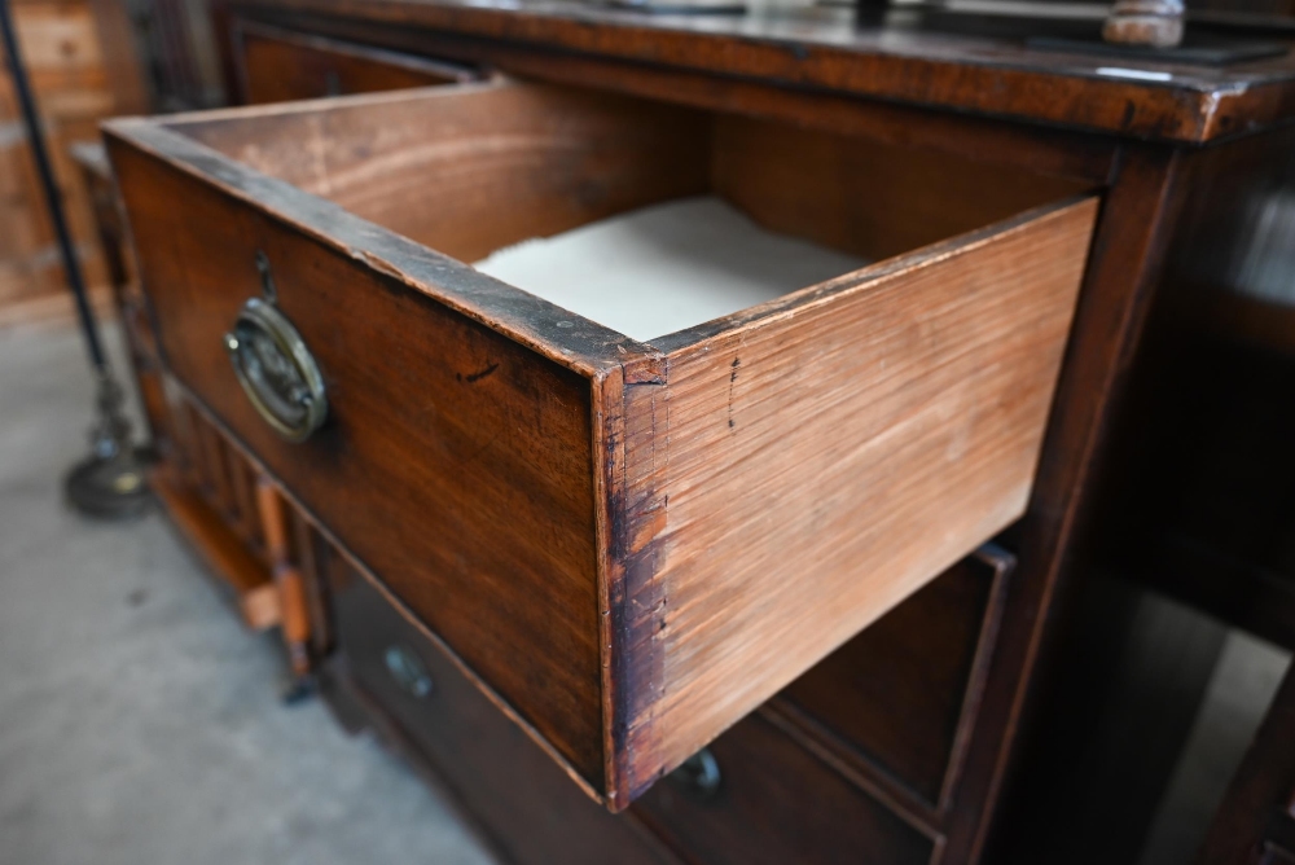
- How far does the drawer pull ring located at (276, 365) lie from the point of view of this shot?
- approximately 0.660 m
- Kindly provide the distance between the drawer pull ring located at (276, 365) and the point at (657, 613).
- approximately 0.272 m
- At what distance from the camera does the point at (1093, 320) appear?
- approximately 0.658 m
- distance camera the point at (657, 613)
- approximately 0.505 m
